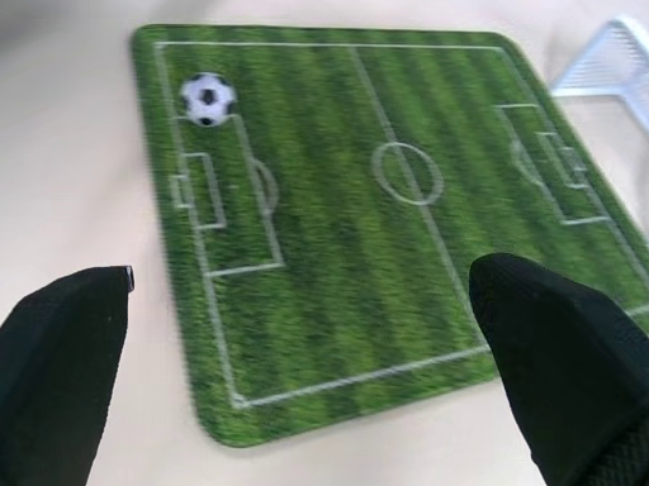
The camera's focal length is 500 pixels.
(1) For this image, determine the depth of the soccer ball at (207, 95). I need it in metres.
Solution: 0.217
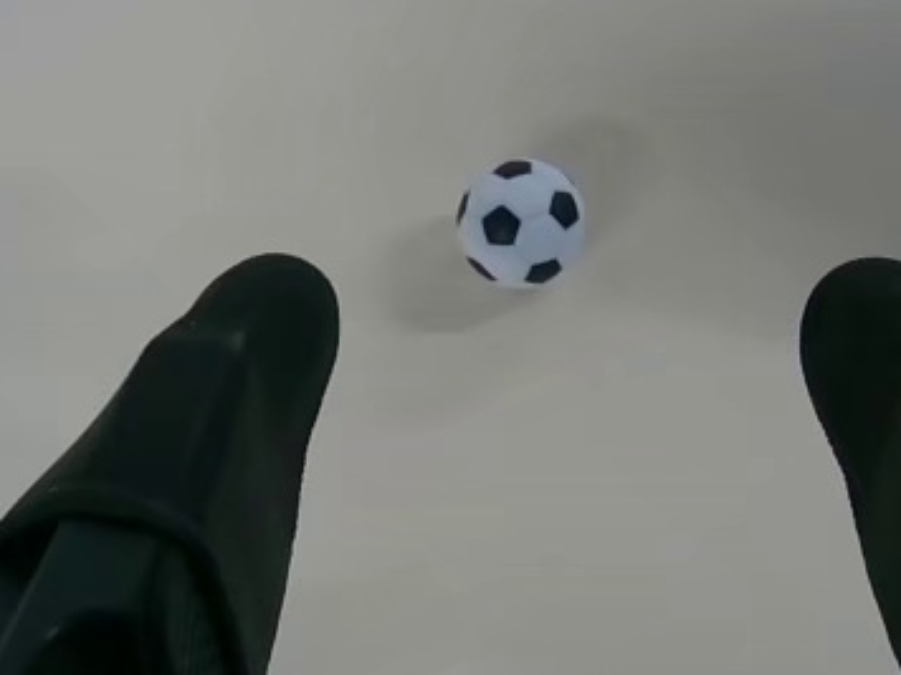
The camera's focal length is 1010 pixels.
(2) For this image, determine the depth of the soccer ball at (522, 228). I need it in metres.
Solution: 0.184
